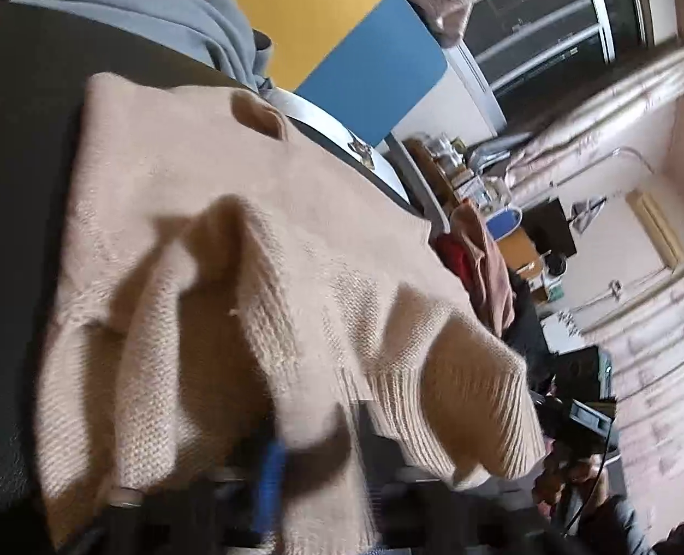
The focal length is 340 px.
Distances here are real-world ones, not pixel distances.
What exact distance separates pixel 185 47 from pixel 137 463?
23.42 inches

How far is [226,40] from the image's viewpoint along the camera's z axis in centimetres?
49.1

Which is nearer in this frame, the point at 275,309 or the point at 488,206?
the point at 275,309

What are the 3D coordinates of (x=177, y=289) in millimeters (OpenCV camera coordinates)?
(-51, 3, 95)

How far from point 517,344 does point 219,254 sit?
1.875 feet

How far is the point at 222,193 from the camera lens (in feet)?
0.503

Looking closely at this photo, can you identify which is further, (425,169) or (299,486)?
(425,169)

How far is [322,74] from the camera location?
80.5 cm

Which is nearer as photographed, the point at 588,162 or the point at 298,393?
the point at 298,393

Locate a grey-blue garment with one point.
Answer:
[138,0]

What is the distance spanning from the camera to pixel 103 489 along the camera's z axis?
0.064 meters

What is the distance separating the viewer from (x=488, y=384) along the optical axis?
13.4 centimetres

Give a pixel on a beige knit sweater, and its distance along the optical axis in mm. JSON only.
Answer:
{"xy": [220, 186], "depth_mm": 155}

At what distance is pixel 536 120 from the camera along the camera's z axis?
1.480 metres

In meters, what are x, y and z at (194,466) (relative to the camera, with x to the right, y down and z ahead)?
(-0.043, 0.054, 0.079)

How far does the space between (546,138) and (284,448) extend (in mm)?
1937

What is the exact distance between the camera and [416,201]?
3.254 feet

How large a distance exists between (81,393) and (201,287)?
0.054 metres

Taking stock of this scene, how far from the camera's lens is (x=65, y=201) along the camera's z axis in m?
0.109
